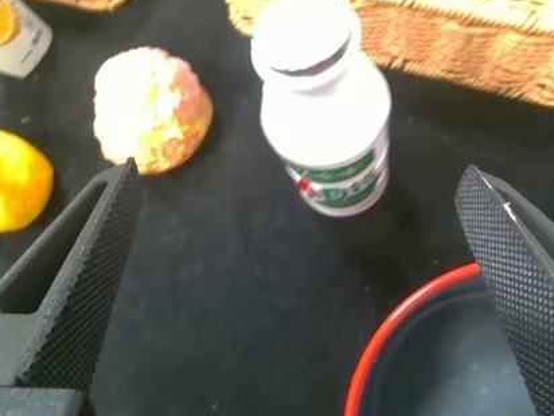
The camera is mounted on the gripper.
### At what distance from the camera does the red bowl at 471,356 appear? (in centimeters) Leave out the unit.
22.3

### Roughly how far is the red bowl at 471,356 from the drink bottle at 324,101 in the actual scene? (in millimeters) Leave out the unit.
159

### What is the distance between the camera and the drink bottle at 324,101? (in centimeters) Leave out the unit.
14.3

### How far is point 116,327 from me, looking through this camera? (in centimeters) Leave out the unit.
26.9

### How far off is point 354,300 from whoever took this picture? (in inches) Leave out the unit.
9.6

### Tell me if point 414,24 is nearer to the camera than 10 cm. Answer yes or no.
no

